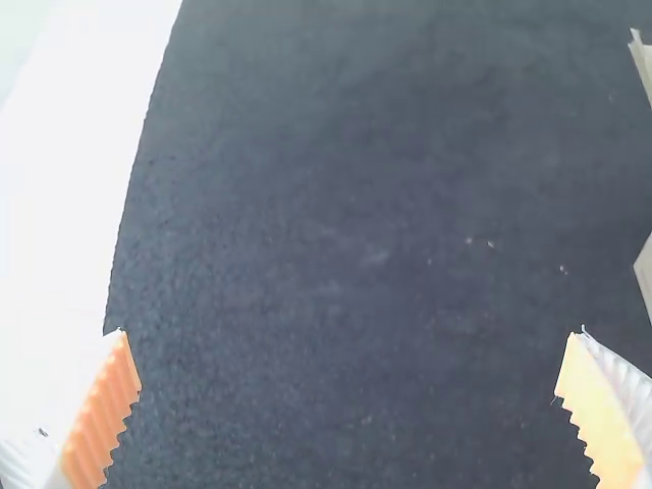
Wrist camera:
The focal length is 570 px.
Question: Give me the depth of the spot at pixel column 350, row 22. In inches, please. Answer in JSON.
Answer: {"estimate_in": 23.4}

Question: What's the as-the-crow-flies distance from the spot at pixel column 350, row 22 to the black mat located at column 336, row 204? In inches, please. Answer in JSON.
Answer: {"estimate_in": 10.6}

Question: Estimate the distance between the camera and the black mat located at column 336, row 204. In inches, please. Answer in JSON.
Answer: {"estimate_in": 17.5}

